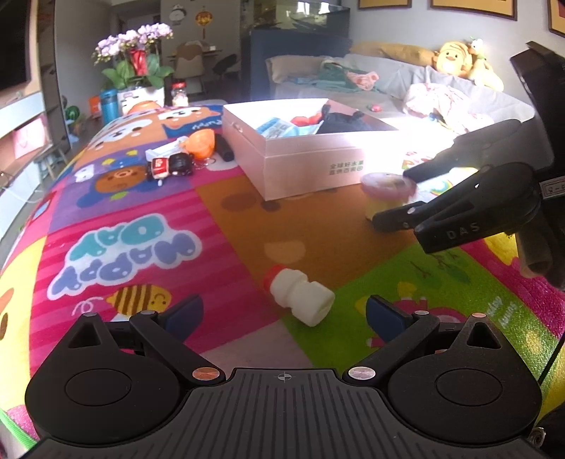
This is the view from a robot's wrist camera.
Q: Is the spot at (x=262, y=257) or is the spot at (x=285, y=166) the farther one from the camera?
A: The spot at (x=285, y=166).
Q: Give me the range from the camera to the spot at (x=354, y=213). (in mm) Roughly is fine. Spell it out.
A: Two hundred sixty-five millimetres.
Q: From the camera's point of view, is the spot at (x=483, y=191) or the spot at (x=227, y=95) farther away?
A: The spot at (x=227, y=95).
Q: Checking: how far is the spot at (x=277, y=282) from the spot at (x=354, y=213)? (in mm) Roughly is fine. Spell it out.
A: One hundred thirty-five millimetres.
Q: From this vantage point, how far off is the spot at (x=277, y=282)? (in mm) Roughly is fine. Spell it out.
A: One hundred sixty-seven millimetres.
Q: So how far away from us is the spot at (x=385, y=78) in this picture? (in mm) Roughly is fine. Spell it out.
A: One thousand five hundred thirty-three millimetres.
